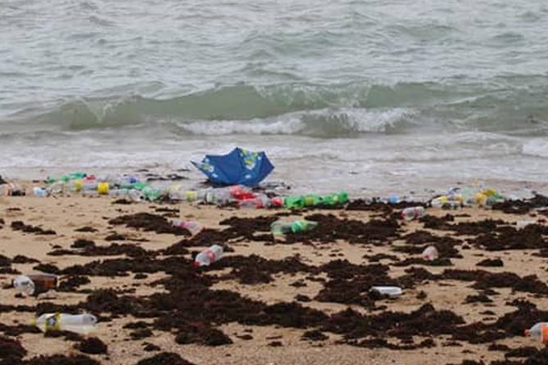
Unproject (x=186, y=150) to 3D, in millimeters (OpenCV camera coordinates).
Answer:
(-846, -307, 26951)

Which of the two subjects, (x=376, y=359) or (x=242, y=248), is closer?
(x=376, y=359)

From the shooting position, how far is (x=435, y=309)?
15.1 m

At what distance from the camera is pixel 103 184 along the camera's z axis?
885 inches

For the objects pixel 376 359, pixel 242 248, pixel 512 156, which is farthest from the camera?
pixel 512 156

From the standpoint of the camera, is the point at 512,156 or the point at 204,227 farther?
the point at 512,156

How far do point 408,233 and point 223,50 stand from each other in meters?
18.6

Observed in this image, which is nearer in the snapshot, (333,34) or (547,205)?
(547,205)

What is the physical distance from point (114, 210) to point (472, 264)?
4227 mm

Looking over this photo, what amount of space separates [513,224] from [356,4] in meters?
27.2

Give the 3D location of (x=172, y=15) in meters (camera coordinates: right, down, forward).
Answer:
(-1.65, -2.70, 44.81)

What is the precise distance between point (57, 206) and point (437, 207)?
294 centimetres

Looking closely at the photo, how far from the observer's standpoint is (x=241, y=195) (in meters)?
21.9

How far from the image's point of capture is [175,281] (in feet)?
52.8

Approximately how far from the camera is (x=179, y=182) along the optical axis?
23625 millimetres

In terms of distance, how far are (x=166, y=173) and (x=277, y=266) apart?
7.79 meters

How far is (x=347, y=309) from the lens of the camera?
14.9 m

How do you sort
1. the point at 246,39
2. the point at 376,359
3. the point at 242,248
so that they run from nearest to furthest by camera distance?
the point at 376,359, the point at 242,248, the point at 246,39

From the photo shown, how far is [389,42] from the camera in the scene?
128ft

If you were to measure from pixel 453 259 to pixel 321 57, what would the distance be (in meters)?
19.4

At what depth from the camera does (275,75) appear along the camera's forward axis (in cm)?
3370

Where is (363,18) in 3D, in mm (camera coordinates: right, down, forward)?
(1378, -2524, 42646)

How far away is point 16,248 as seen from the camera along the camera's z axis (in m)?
17.8
